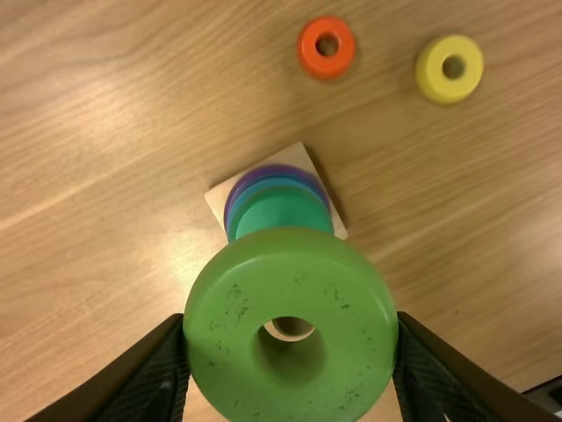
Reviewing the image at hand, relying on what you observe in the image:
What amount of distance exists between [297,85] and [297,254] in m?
0.220

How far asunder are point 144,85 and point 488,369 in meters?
0.390

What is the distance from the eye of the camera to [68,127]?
0.870ft

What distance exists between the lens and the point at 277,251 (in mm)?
76

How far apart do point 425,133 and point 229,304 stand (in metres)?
0.252

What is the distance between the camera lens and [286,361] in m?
0.091

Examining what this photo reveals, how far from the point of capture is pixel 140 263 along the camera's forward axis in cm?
28.5

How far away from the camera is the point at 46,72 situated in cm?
25.8

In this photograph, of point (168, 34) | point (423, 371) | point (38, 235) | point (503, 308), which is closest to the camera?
point (423, 371)

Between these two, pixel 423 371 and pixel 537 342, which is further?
pixel 537 342

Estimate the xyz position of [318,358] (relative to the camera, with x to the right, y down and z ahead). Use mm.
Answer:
(8, 36, 83)

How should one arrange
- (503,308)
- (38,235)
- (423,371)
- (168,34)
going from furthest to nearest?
(503,308), (38,235), (168,34), (423,371)

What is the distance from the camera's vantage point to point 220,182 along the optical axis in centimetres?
27.7

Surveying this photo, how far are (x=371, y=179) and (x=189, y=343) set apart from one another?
230mm

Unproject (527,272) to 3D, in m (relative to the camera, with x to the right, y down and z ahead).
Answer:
(0.217, 0.057, 0.302)

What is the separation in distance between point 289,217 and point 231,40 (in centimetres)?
16.1

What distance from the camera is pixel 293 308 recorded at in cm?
7.5

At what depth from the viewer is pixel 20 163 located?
0.880 ft

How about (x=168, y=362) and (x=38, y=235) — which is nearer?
(x=168, y=362)

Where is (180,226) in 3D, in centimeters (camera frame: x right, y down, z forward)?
(-8.5, 1.4, 28.2)

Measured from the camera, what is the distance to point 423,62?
25.2 cm

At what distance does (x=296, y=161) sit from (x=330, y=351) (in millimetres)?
193

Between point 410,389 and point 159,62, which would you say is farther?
point 159,62
